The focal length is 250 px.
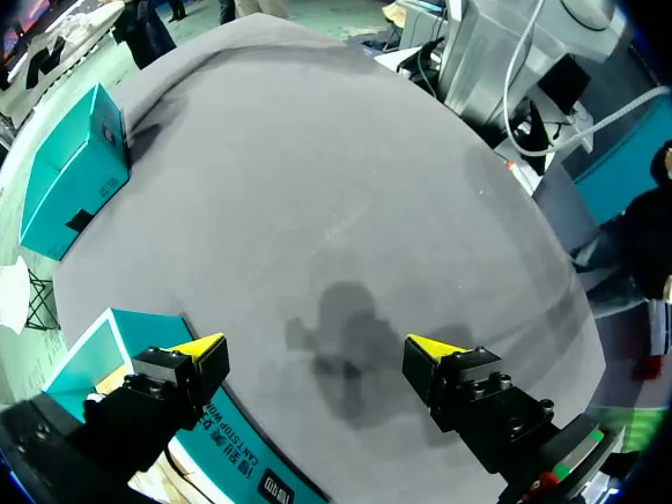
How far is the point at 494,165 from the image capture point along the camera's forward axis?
0.386 meters

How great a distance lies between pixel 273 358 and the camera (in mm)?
285

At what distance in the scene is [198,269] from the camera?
1.022 ft

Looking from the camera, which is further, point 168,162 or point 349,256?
point 168,162

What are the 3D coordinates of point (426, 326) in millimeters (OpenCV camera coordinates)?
(122, 100, 304)

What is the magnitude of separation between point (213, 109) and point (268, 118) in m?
0.141

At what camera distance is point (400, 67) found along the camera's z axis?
748 millimetres

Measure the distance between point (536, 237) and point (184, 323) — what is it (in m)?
0.610

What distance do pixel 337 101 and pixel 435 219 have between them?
288mm

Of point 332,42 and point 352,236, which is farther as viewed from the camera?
point 332,42

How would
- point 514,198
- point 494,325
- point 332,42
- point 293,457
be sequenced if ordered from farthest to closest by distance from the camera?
point 332,42, point 514,198, point 494,325, point 293,457

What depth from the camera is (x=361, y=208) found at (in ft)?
1.136

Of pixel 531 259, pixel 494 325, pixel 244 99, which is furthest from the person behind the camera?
pixel 244 99

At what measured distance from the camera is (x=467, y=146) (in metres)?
0.394

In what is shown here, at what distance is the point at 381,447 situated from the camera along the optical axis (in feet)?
0.832

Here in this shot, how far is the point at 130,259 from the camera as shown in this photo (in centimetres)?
30.8

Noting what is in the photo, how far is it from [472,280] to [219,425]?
0.385 metres

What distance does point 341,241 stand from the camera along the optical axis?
332 mm

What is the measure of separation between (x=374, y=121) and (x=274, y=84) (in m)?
0.233

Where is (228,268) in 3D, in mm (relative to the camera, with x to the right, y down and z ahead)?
(-148, 23, 314)

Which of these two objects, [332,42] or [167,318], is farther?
[332,42]

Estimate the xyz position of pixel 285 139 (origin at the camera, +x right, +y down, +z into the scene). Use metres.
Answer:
(-0.085, -0.191, 0.377)

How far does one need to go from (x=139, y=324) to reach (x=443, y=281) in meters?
0.385
